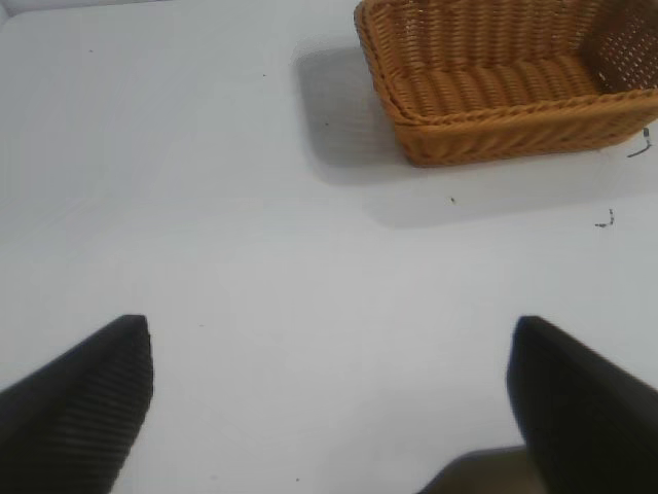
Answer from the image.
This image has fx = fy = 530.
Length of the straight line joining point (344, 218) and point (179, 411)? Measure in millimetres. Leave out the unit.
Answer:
183
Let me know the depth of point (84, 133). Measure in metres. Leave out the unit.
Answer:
0.480
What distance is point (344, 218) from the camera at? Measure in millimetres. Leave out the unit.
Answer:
419
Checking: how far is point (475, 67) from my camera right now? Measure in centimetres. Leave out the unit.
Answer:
51.6
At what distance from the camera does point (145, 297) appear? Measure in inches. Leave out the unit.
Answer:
15.0
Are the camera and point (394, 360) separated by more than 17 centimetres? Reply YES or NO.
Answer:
YES
